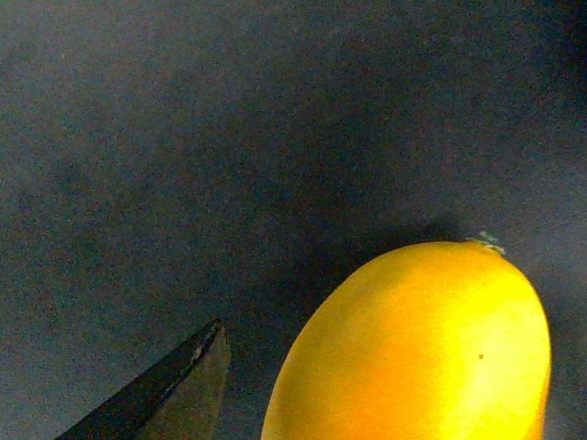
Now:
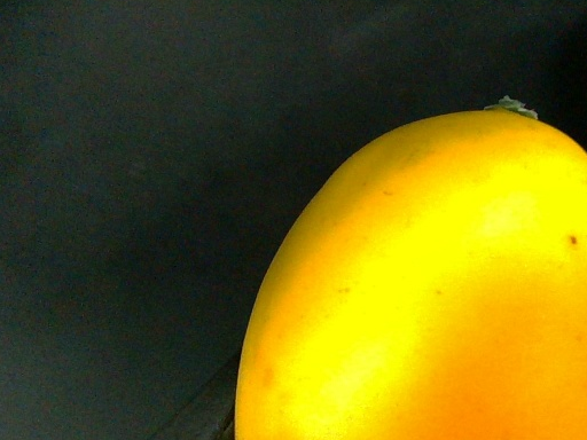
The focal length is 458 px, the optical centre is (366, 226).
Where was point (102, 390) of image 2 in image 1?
out of view
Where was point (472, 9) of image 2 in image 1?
out of view
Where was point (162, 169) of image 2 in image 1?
out of view
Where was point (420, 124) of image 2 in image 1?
moved
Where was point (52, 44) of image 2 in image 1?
out of view
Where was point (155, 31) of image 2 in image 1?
out of view
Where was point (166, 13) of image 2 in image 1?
out of view
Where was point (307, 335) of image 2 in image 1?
moved
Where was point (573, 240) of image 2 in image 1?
moved
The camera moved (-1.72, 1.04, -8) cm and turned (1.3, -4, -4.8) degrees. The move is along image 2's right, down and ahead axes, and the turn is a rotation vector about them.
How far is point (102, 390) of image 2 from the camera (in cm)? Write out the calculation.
Same point in image 1: out of view, so can't triangulate
Depth: about 24.1 cm
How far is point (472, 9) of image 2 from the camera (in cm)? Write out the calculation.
Same point in image 1: out of view, so can't triangulate
Depth: about 23.0 cm
